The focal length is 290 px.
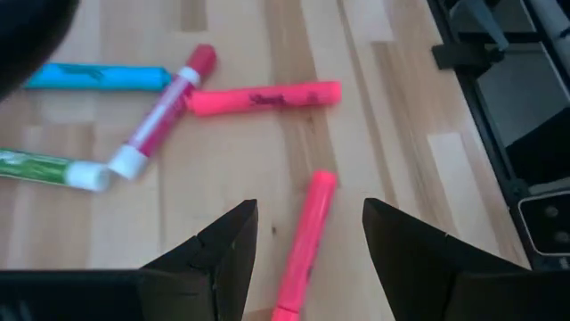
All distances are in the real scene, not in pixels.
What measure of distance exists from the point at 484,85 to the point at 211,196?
10.87 inches

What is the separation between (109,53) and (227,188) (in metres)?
0.149

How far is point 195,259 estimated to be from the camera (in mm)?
62

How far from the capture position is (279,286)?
0.196 m

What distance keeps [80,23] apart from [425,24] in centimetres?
32.1

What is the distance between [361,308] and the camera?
0.200 metres

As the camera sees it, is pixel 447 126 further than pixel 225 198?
Yes

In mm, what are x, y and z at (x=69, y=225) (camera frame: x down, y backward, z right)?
(41, -188, -143)

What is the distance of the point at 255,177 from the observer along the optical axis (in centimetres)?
21.7

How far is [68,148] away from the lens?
20.3 cm

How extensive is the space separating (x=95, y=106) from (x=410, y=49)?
0.282 meters

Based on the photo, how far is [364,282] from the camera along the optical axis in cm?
20.5

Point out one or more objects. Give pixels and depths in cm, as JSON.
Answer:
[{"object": "green marker", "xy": [49, 169], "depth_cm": 18.3}, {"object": "blue marker", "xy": [93, 78], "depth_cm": 20.7}]

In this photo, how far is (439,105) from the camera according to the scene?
26.6cm

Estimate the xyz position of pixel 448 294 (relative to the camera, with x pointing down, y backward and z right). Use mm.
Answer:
(28, -60, 34)

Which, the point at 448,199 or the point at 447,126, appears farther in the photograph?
the point at 447,126

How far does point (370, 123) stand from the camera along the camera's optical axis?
0.248 meters

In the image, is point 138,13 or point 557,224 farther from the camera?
point 138,13
